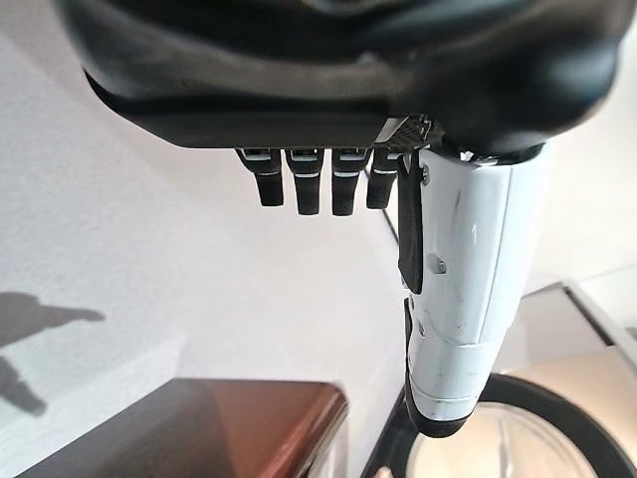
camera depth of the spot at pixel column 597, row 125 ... 40 inches.
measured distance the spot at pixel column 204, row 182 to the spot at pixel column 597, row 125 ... 48 inches.
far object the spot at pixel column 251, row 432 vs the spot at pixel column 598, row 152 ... The spot at pixel column 598, row 152.
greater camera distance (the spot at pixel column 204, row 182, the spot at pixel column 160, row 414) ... The spot at pixel column 204, row 182.
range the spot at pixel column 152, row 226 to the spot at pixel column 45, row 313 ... 9 inches.
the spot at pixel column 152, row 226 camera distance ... 25 inches.
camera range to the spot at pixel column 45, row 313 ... 18 inches.
